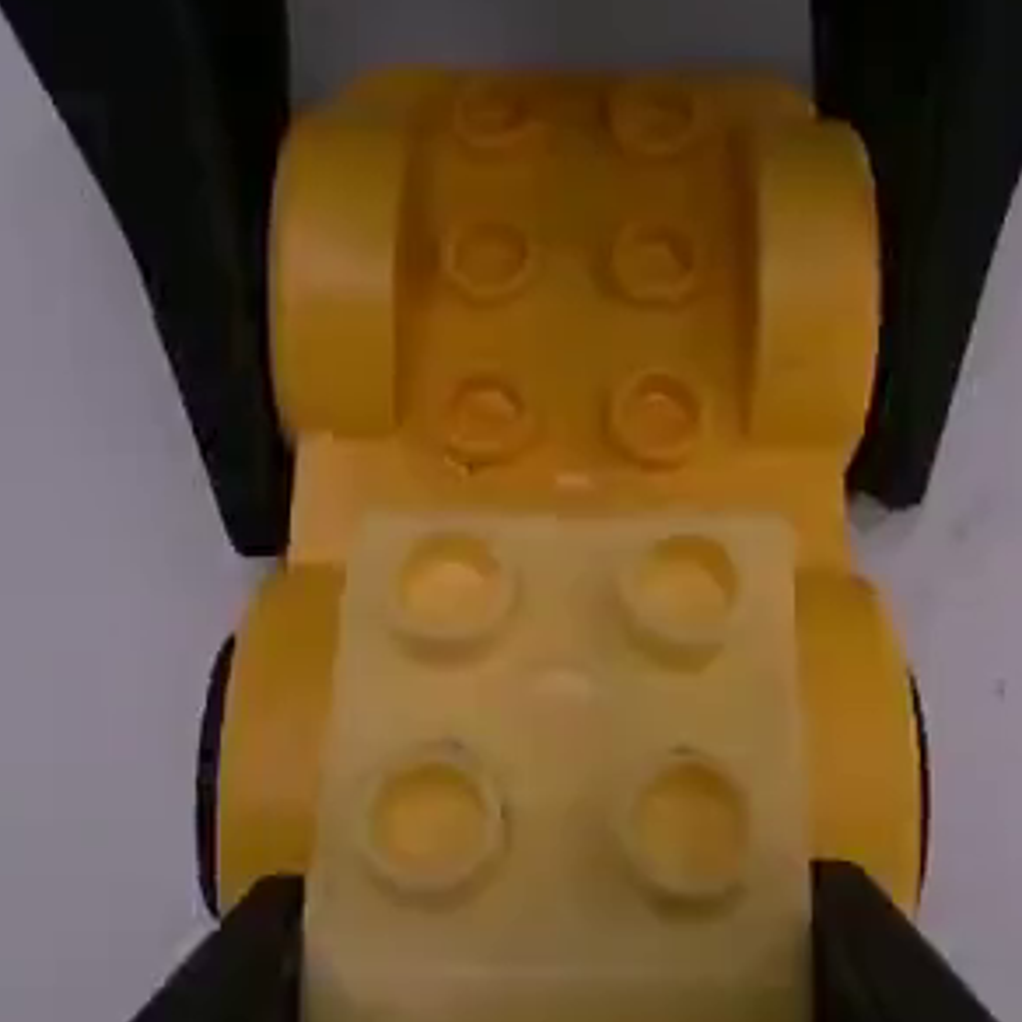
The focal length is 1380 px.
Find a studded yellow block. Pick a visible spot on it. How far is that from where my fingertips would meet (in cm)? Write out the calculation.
Where the fingertips would meet: at (570, 946), depth ~ 9.5 cm
Studded yellow block: at (551, 1002), depth ~ 8.4 cm
Forward = object depth - fingertip depth = 8.4 - 9.5 = -1.1 cm
Right of the fingertips ~ -0.1 cm
Down from the fingertips ~ -0.1 cm
Total distance = sqrt(forward**2 + right**2 + down**2) = sqrt((-1.1)**2 + (-0.1)**2 + (-0.1)**2) = 1.1 cm
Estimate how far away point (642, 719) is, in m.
0.093
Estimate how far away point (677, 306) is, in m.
0.129
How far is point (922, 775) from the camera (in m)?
0.117
